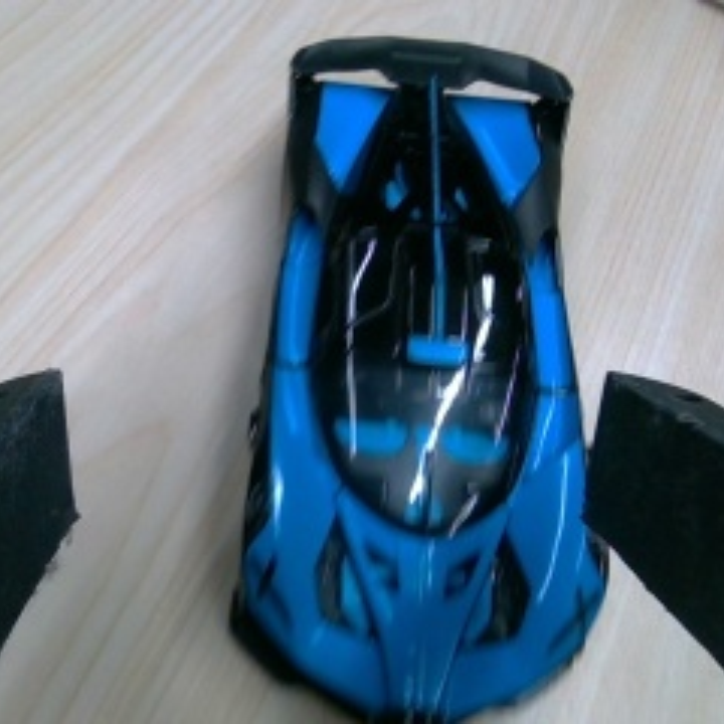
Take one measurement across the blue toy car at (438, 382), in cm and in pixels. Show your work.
Physical size: about 6.3 cm
Edges: (266, 365), (578, 397)
Size in the image = sqrt((578 - 266)^2 + (397 - 365)^2) = 314 px
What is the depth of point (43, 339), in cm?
16.1
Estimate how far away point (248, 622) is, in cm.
12.3
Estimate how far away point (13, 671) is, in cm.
12.9
